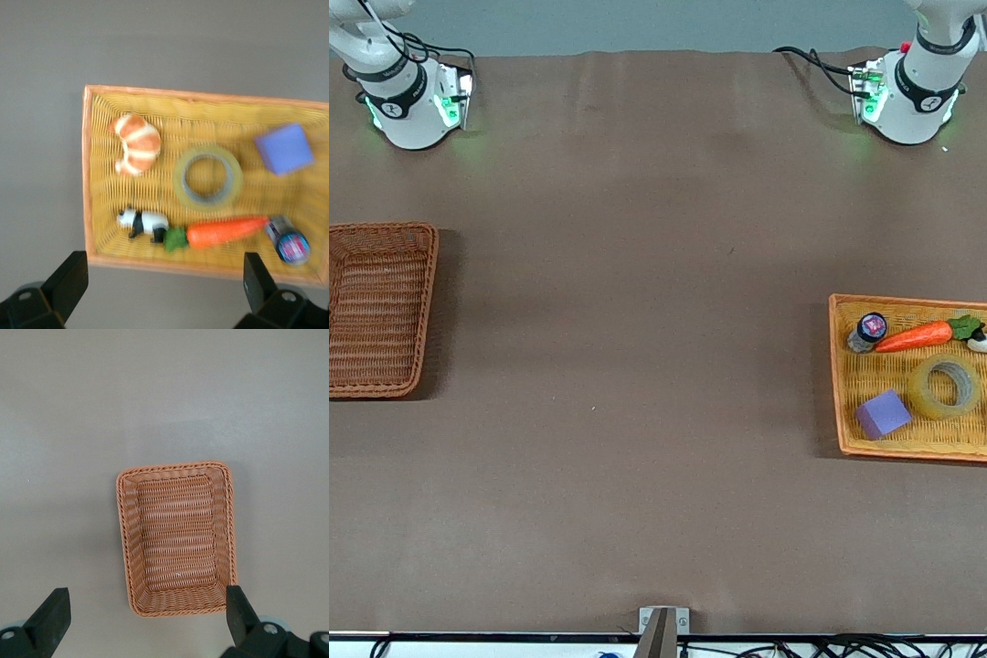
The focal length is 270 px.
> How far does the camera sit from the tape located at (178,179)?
427 millimetres or so.
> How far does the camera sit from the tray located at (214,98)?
It's roughly 388 millimetres from the lens.
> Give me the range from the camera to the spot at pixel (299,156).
Roughly 373 millimetres from the viewpoint.
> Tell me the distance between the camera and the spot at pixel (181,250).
About 451 millimetres.
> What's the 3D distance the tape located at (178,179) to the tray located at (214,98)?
roughly 137 millimetres
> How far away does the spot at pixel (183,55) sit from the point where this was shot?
That's 444 millimetres.
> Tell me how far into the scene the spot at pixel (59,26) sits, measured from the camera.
Close to 460 millimetres.
